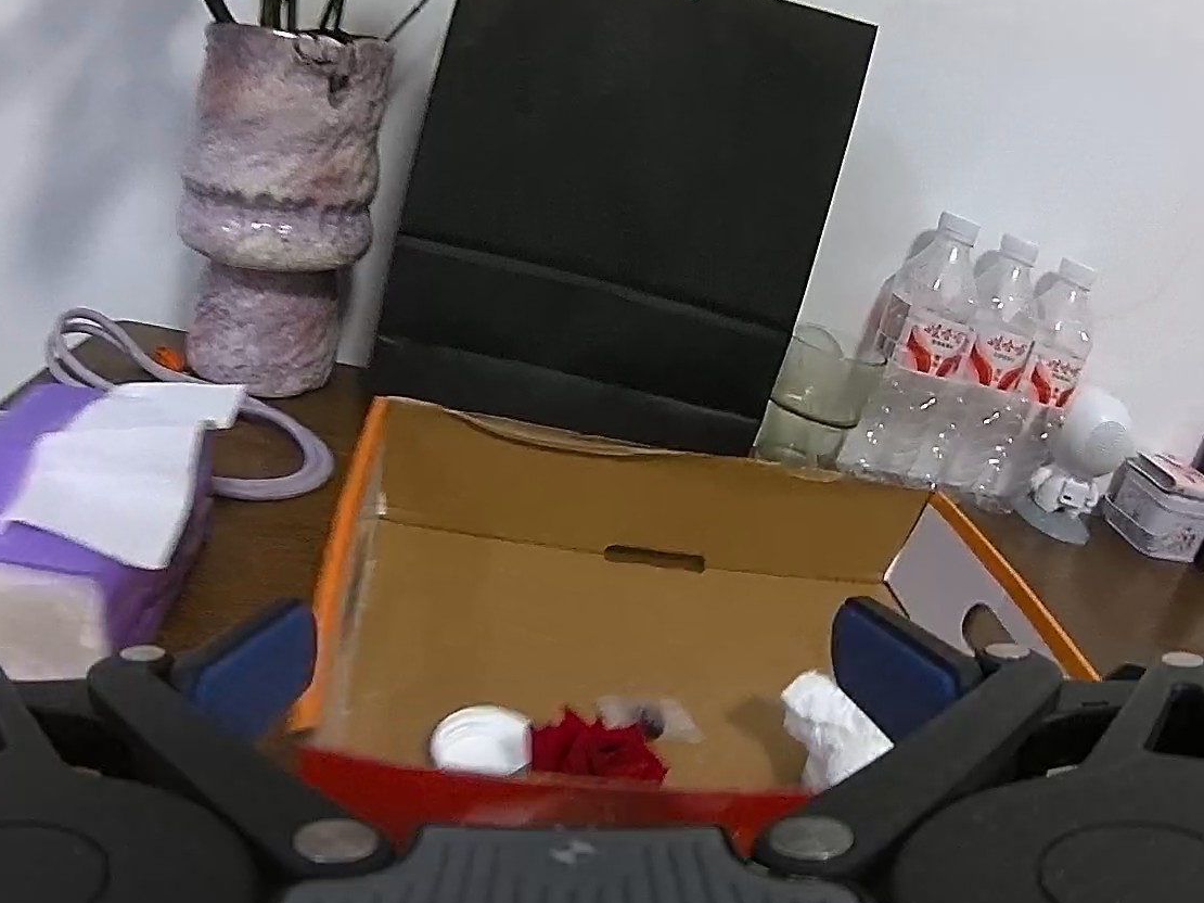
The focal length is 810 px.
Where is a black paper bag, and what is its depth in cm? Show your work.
Location: (623, 198)
Edge pixels: (414, 151), (815, 258)
Span in pixels = √((815 - 414)² + (258 - 151)²) = 415 px
Real span ≈ 24.8 cm
Distance = focal length × real span / span in pixels = 810 × 24.8 / 415 = 48.4 cm
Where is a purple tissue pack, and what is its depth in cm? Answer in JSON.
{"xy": [48, 531], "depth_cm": 23.4}
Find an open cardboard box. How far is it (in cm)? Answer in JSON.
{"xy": [632, 545], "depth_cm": 44.1}
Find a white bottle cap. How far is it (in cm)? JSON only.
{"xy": [477, 741], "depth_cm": 27.4}
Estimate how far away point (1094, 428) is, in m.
0.585
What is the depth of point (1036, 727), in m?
0.079
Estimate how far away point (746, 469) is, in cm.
42.8
